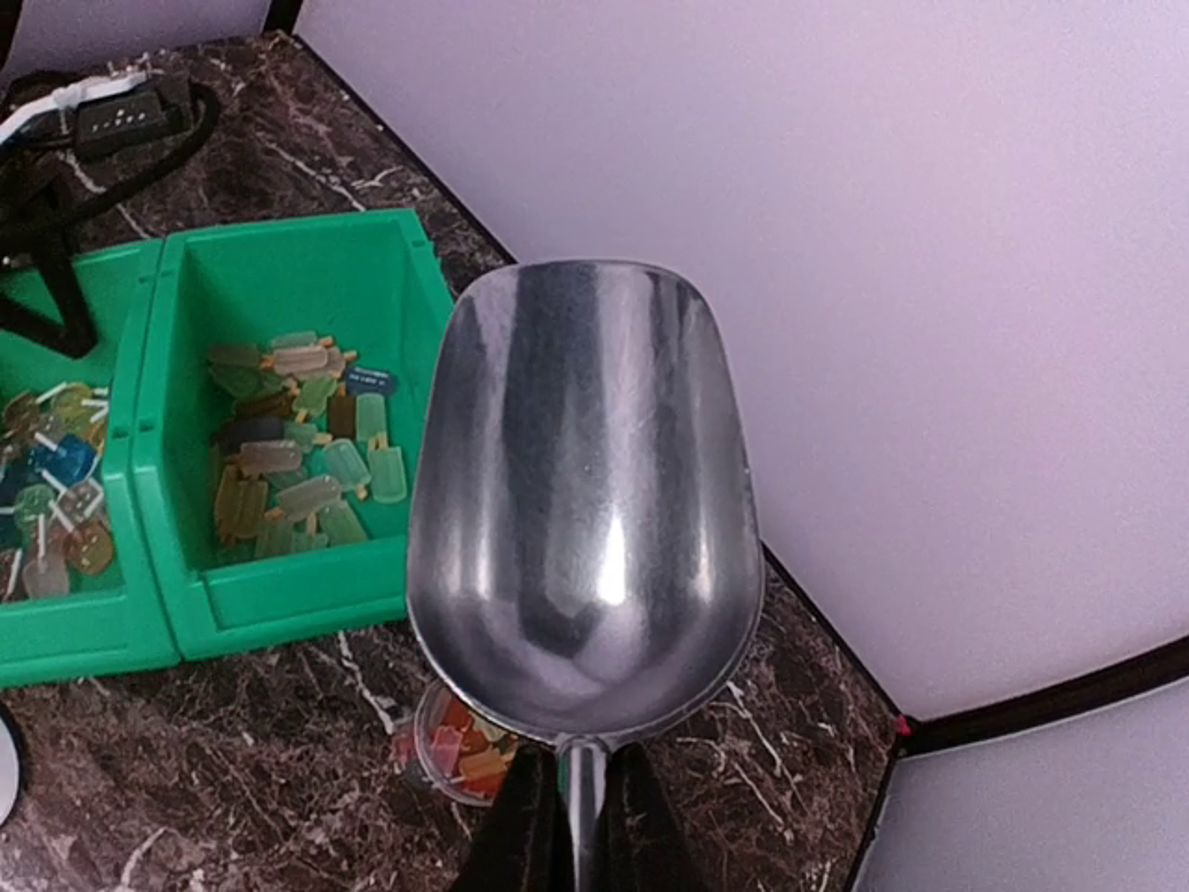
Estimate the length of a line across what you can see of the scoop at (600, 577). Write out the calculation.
Actual size: about 5.7 cm
Edge pixels: (407, 577), (760, 577)
Size in the image = 760 - 407 = 353 px
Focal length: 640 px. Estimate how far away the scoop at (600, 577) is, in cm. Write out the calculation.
Distance from the camera = focal length * actual size / size in the image = 640 * 5.7 / 353 = 10.3 cm
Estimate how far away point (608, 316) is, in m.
0.109
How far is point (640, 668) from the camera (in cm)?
9.2
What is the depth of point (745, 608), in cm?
9.6
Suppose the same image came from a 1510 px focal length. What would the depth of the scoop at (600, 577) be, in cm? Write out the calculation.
Distance from the camera = focal length * actual size / size in the image = 1510 * 5.7 / 353 = 24.4 cm
